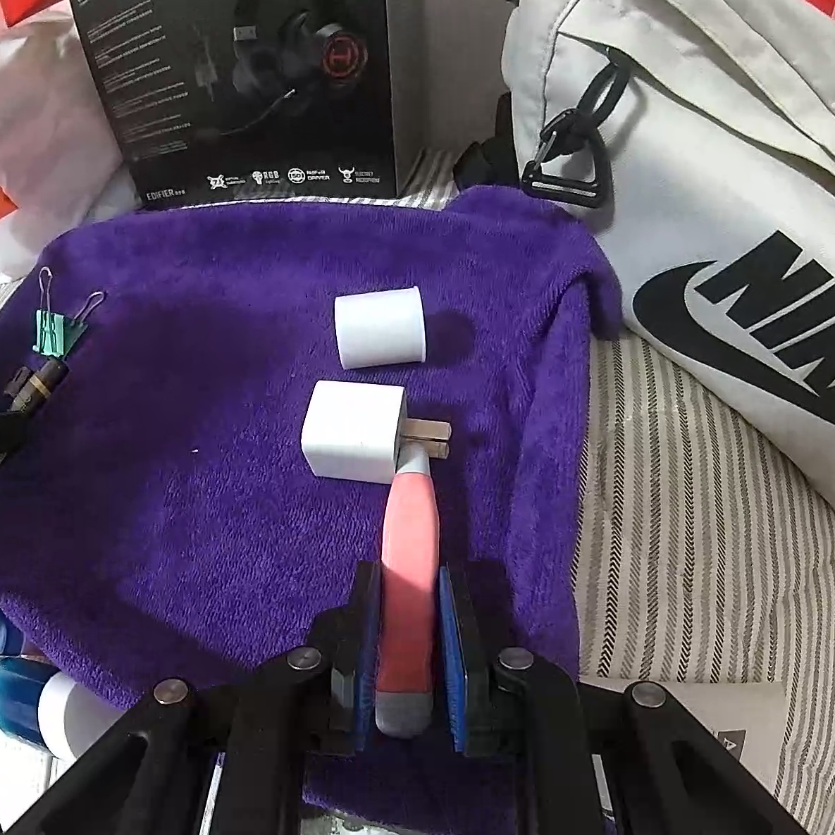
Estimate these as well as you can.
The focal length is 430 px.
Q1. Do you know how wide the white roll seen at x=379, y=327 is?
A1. 32 millimetres or so.

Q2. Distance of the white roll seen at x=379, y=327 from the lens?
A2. Maybe 146 millimetres.

